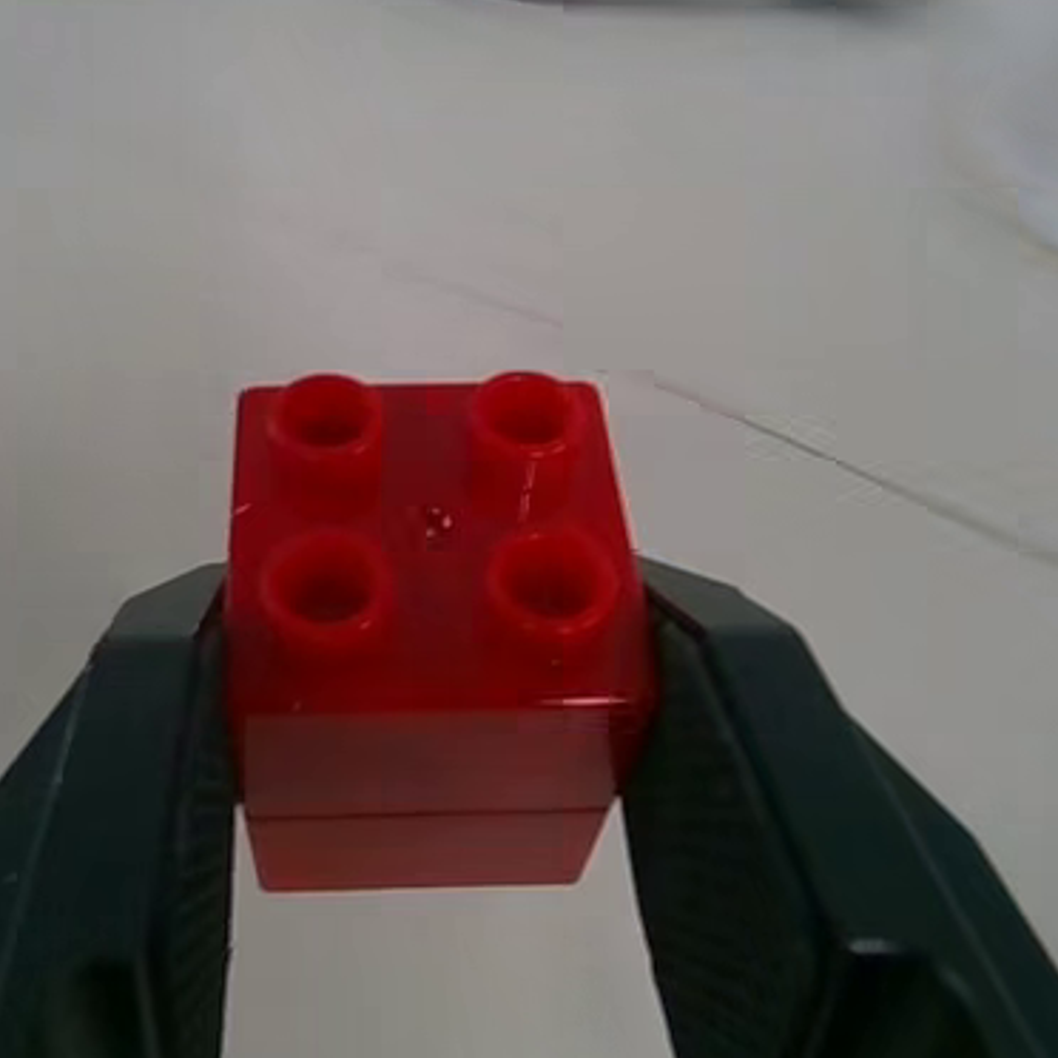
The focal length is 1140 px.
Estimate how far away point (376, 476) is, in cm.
8.8
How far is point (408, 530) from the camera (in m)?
0.087
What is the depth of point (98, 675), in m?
0.072
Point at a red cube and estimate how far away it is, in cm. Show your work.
Position in the image: (436, 627)
Edges: (227, 636), (648, 625)
Size in the image = sqrt((648 - 227)**2 + (636 - 625)**2) = 421 px
True size ~ 3.0 cm
Depth = focal length * true size / size in the image = 1140 * 3.0 / 421 = 8.1 cm
